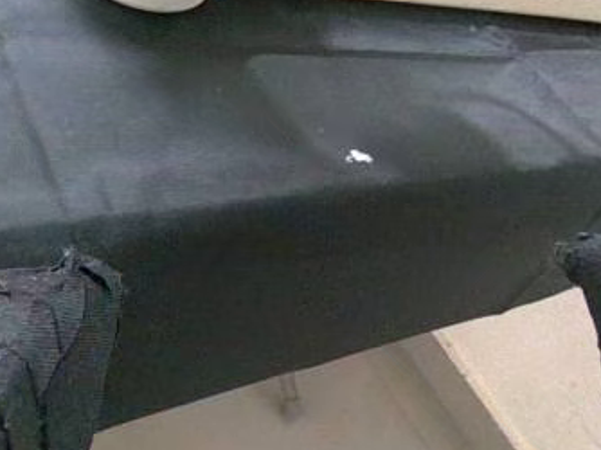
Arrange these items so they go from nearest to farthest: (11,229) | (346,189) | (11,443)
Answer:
(11,443)
(11,229)
(346,189)

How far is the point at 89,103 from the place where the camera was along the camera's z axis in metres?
0.219

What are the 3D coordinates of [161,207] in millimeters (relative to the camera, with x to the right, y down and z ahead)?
(-39, -5, 207)

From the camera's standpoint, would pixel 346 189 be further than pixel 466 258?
No

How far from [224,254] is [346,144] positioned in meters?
0.064

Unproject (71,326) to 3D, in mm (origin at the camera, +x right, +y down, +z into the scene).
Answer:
(-26, 11, 83)

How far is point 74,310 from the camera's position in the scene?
0.085 metres

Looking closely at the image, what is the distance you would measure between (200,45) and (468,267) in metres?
0.155

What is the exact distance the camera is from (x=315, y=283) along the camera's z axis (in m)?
0.270

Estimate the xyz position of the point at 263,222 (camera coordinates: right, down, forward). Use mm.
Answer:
(-11, -1, 226)

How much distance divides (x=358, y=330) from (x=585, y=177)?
0.404 feet

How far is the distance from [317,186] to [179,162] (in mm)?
47

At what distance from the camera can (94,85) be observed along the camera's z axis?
224mm

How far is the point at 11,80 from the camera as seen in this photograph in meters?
0.212

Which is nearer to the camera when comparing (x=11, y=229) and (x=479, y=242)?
(x=11, y=229)

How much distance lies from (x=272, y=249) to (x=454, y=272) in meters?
0.118

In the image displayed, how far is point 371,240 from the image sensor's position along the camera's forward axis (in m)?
0.267

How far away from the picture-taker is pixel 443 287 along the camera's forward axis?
33.2 cm

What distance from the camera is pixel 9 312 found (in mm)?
79

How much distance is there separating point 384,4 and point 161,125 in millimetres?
154

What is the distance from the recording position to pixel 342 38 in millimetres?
301

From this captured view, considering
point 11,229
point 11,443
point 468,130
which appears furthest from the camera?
point 468,130
